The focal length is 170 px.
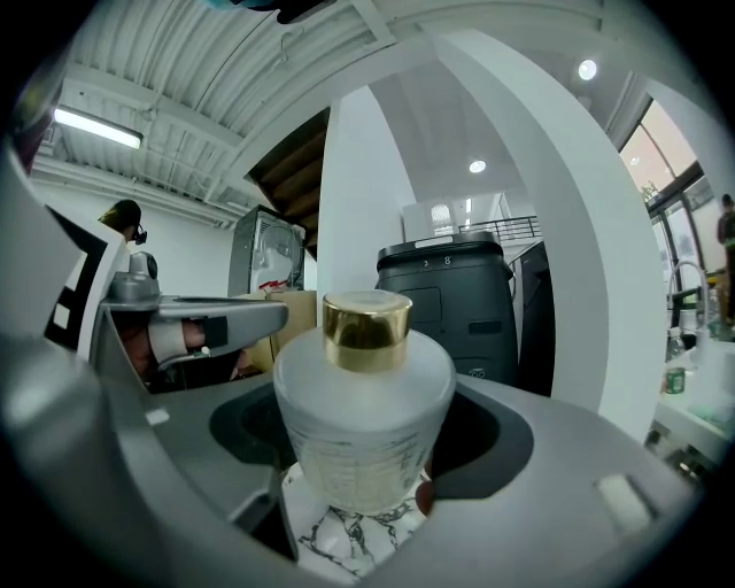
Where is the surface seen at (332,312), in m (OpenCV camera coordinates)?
(-0.014, 0.009, 0.070)

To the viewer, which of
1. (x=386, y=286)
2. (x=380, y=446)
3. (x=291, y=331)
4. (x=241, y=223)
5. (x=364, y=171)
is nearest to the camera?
(x=380, y=446)

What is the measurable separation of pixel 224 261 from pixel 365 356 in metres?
3.503

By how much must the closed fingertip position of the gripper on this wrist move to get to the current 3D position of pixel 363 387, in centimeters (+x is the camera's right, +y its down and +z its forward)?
(0.6, -1.3, -4.0)

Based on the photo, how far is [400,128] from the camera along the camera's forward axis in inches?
120.53

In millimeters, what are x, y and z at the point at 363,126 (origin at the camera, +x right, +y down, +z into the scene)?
(-28, -1409, 1191)

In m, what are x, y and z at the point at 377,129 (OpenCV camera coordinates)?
(0.114, -1.753, 1.514)

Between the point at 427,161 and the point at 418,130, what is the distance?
88.1 centimetres

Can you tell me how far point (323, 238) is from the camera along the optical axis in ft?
2.556

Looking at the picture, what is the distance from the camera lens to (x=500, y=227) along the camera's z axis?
379.2cm

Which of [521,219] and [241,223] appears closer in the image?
[241,223]

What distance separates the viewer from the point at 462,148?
10.683 feet

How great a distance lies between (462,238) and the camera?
0.527m

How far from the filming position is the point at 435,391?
0.070 m

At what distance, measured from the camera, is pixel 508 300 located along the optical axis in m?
0.528

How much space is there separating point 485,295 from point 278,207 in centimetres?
245.9

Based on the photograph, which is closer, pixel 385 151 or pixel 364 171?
pixel 364 171

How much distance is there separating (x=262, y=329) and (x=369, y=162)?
1508 millimetres

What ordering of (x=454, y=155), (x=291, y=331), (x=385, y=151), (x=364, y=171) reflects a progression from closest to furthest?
(x=291, y=331) → (x=364, y=171) → (x=385, y=151) → (x=454, y=155)

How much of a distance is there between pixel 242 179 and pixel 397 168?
1.941 m

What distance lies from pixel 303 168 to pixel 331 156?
1141 mm

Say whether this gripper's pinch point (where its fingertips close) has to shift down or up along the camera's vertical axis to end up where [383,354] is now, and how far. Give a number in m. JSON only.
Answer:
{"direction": "up", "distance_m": 0.027}

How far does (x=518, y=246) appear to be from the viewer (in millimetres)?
3499

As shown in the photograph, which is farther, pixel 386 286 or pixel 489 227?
pixel 489 227

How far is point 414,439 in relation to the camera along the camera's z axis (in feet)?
0.198

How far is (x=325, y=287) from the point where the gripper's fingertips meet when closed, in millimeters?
660

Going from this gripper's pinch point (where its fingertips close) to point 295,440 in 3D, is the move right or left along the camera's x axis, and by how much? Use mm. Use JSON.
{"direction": "left", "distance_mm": 28}
